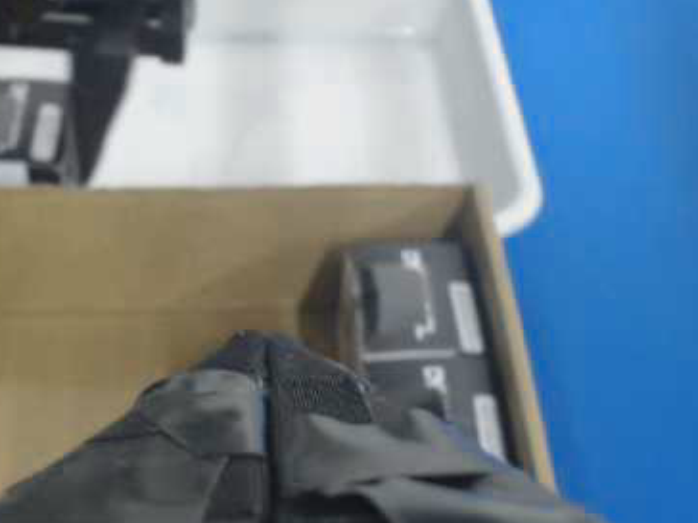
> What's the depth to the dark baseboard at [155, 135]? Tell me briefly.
I can't answer that: there isn't a dark baseboard in the photo.
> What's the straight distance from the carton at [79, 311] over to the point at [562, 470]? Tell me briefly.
21.2 cm or so.
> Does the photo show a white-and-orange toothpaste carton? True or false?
False
